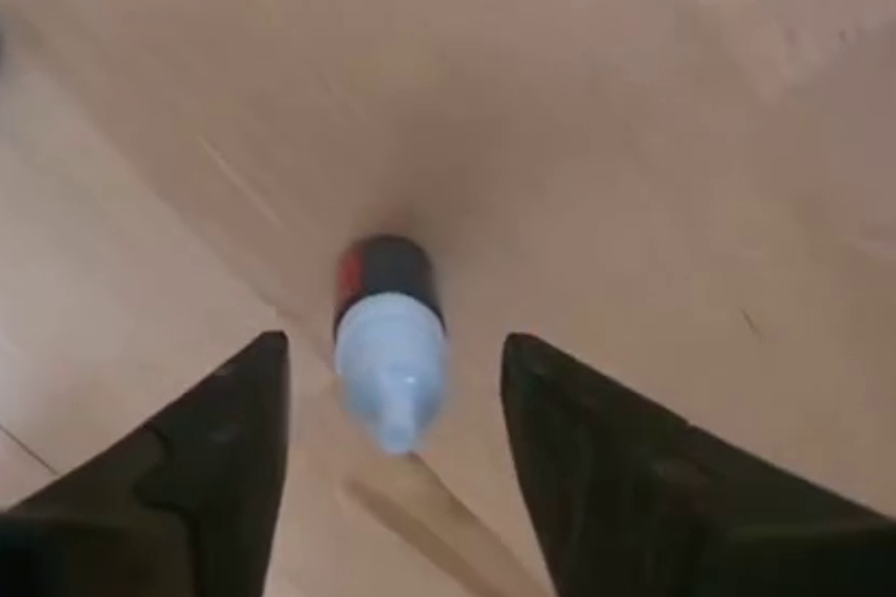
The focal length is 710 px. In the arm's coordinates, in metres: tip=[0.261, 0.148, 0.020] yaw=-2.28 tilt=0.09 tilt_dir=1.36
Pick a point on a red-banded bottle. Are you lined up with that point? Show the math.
Red-banded bottle: pixel (389, 337)
Going straight down, the gripper lands at: (415, 366)
Error right in the picture: about -0.004 m
Error up in the picture: about 0.006 m
Picture right, in the arm's axes = (cos(yaw), sin(yaw)) = (cos(-2.28), sin(-2.28)) = (-0.651, -0.759)
Picture up, in the arm's axes = (-sin(yaw), cos(yaw)) = (0.759, -0.651)
Move = error right * picture right + error up * picture up = -0.004 * (-0.651, -0.759) + 0.006 * (0.759, -0.651) = (0.007, -0.001) m
Target = tip + move = (0.261, 0.148) + (0.007, -0.001) = (0.268, 0.147) m
Length of the move = sqrt(0.007^2 + (-0.001)^2) = 0.007 m
Lined up (within 0.02 m)? 0.007 < 0.02, so yes
